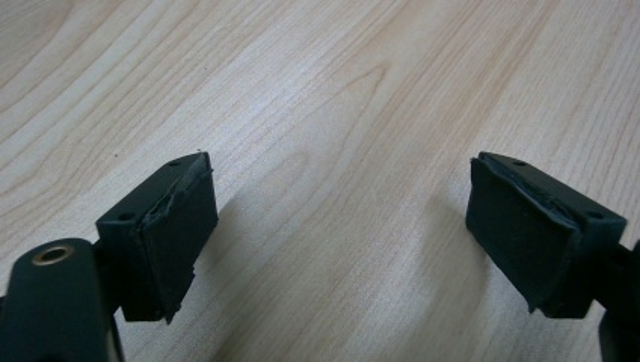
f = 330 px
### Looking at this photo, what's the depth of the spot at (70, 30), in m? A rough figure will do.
0.13 m

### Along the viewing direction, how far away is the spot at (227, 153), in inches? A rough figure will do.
4 in

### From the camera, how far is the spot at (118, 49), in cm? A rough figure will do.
13 cm

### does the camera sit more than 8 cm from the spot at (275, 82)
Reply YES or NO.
YES

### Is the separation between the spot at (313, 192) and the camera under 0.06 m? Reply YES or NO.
NO

